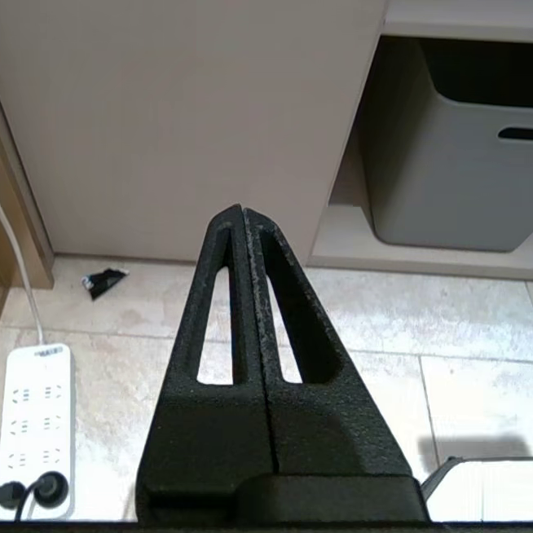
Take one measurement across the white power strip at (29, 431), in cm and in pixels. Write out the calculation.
Actual size: about 9.1 cm
Opposite edges: (1, 431), (72, 431)
Size in the image = 72 - 1 = 71 px
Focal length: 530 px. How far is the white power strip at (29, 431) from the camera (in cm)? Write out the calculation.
Distance from the camera = focal length * actual size / size in the image = 530 * 9.1 / 71 = 67.9 cm
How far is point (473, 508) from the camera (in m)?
0.440
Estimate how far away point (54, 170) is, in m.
0.688
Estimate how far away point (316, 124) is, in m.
0.599
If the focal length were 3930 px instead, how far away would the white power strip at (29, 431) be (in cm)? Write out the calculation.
Distance from the camera = focal length * actual size / size in the image = 3930 * 9.1 / 71 = 503.7 cm
